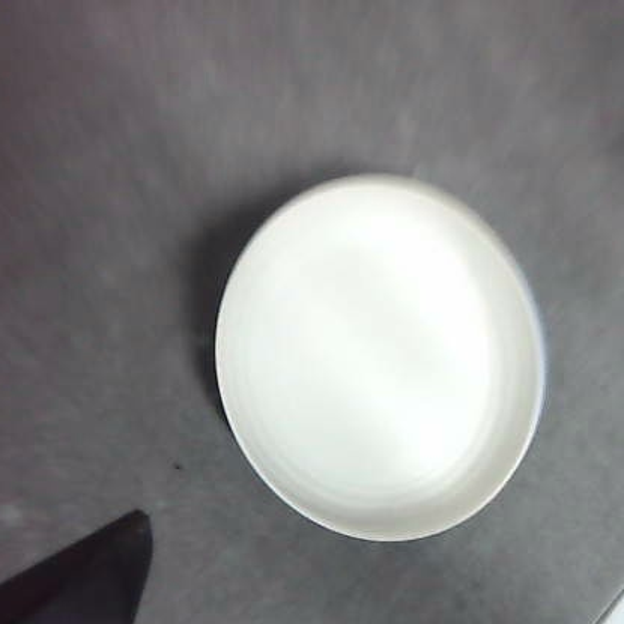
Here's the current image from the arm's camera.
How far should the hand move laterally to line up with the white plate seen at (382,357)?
left by 16 millimeters

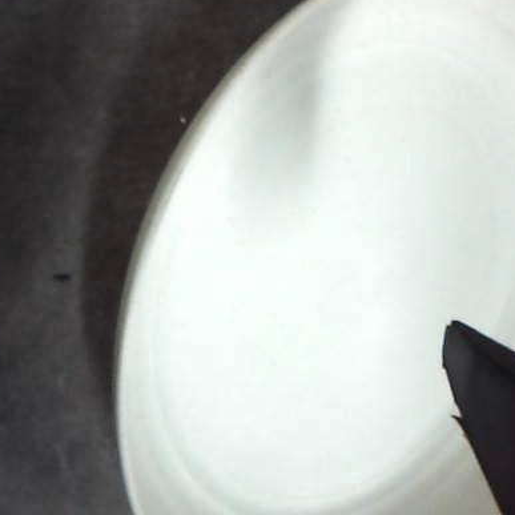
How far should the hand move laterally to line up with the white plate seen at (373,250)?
right by 46 millimeters

